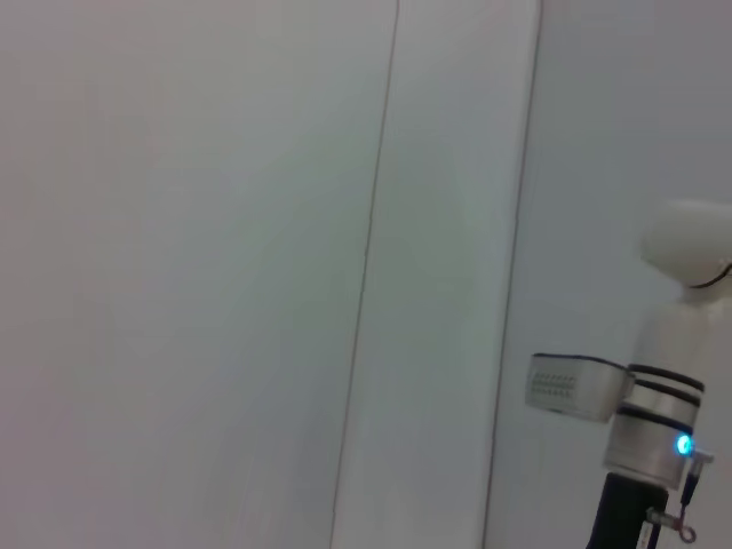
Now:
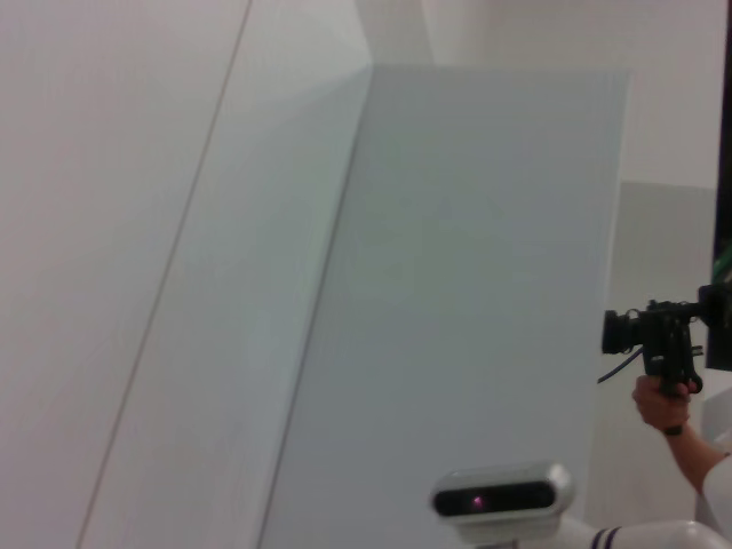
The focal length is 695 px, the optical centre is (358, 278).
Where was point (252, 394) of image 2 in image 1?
[472, 243]
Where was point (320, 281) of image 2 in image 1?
[525, 129]
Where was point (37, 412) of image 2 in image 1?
[302, 267]
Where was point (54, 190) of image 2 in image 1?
[282, 85]
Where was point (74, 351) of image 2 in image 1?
[320, 217]
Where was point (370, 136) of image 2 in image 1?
out of view
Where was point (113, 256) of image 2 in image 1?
[336, 134]
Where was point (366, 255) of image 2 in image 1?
[570, 94]
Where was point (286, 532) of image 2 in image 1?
[522, 362]
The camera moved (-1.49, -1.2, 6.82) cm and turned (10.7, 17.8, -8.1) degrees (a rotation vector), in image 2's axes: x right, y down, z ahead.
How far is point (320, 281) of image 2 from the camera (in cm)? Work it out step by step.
In image 1: (525, 129)
Lens distortion: small
Without the rotation = (525, 129) rotated by (-10.7, -17.8, 8.1) degrees = (314, 273)
Parallax in y = 273 - 281 = -8 px, too small to triangulate
Depth ≈ 100.8 cm
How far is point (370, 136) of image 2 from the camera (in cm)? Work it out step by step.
In image 1: out of view, so can't triangulate
Depth ≈ 108.5 cm
